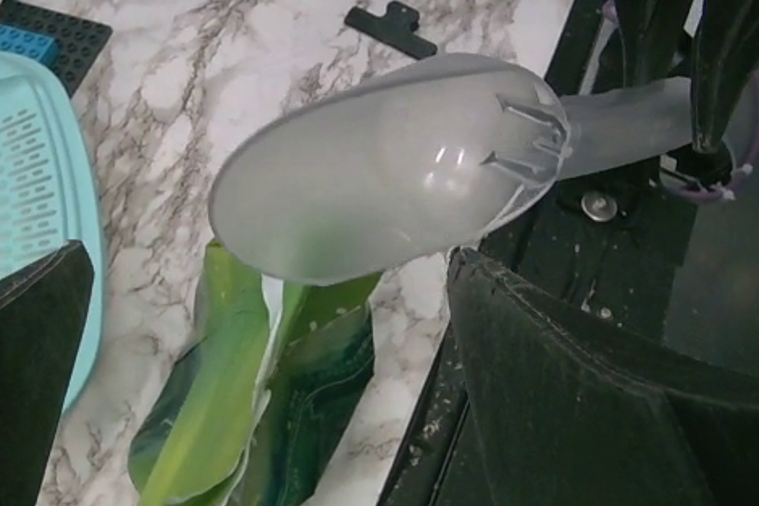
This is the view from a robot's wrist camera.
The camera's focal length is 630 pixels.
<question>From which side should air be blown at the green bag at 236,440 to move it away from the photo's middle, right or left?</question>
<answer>Right.</answer>
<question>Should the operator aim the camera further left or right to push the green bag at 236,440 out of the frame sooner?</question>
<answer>Right.</answer>
